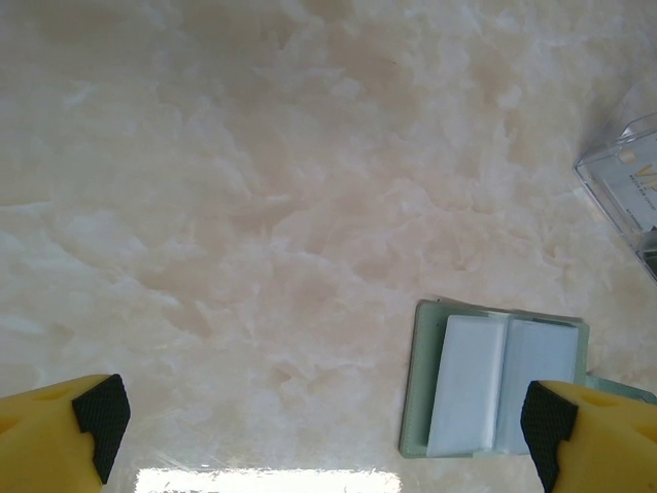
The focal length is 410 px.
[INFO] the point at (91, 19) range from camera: 21.2 centimetres
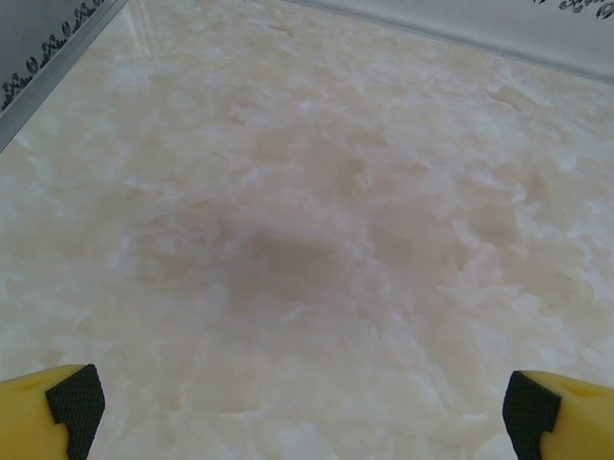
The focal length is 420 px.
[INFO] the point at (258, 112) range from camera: 33.0 centimetres
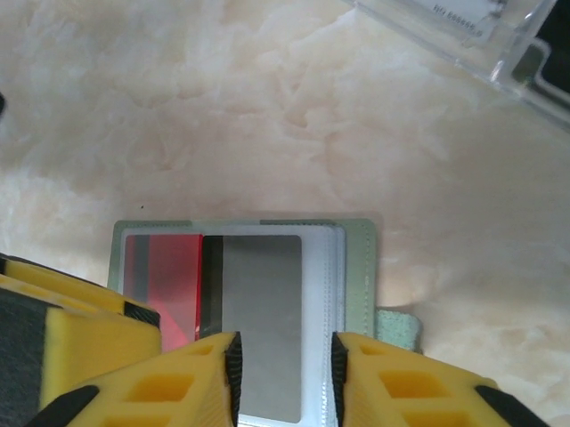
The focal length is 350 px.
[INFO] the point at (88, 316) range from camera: 9.3 centimetres
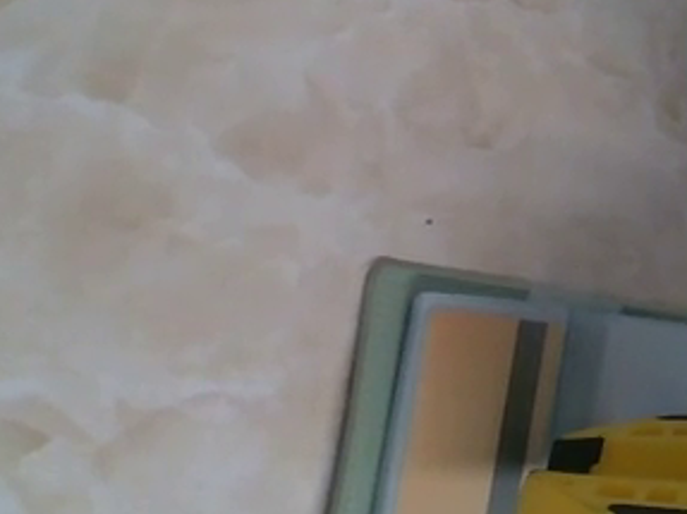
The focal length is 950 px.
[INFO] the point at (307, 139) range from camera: 24.2 centimetres
